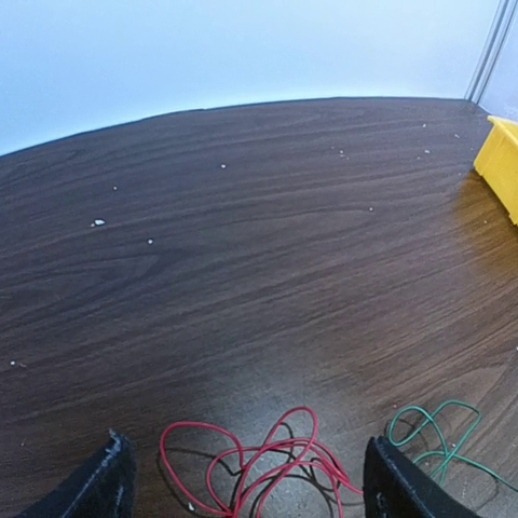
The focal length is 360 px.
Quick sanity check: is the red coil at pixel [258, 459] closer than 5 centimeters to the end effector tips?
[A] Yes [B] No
B
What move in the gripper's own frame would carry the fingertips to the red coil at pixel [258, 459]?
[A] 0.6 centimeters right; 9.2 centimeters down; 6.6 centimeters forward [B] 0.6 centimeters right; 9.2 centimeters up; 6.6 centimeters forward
A
